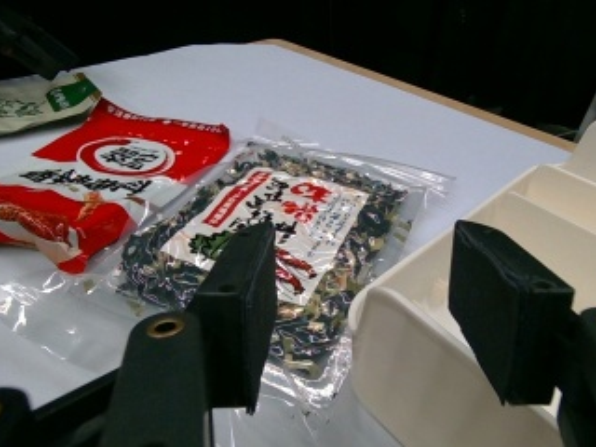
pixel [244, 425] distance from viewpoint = 18cm
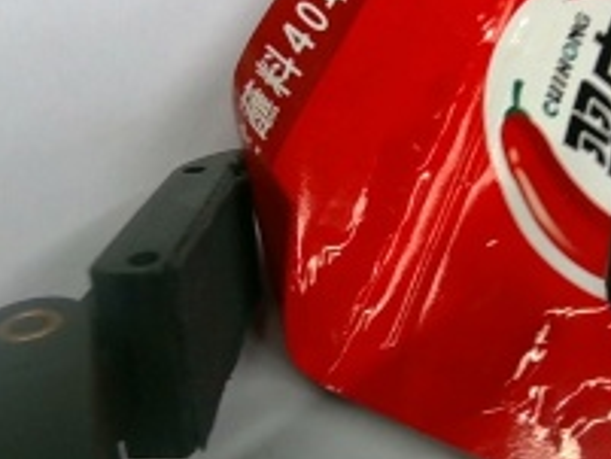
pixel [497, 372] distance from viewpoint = 11cm
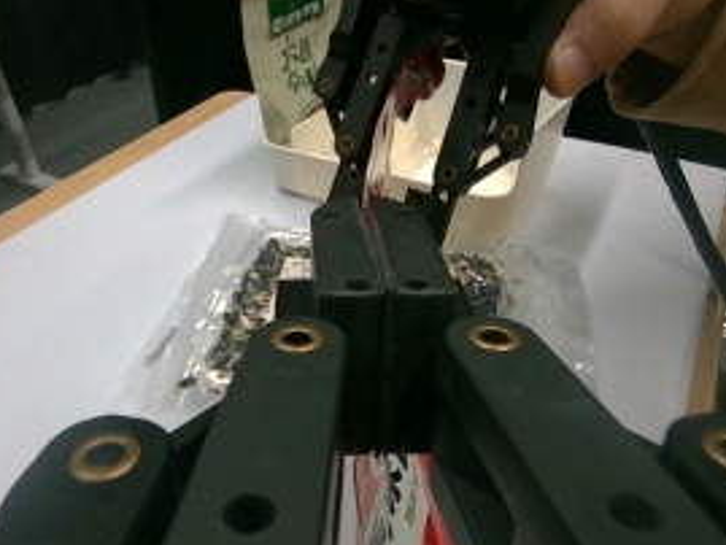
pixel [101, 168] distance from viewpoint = 59cm
